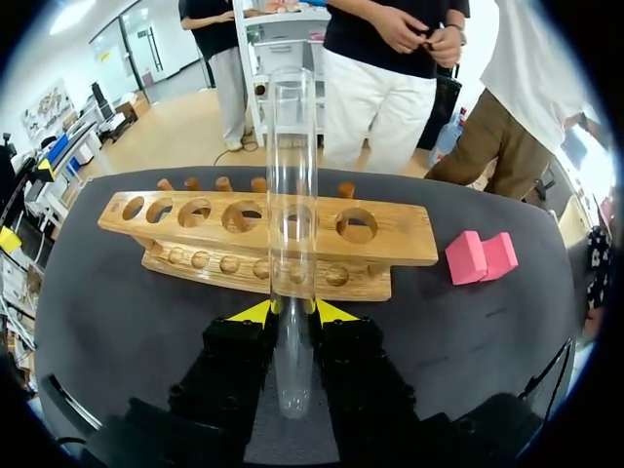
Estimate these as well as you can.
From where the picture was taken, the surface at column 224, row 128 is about 137.2 cm away.
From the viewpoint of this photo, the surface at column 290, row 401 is 8.3 cm away.
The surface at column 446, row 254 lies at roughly 17.7 cm from the camera.
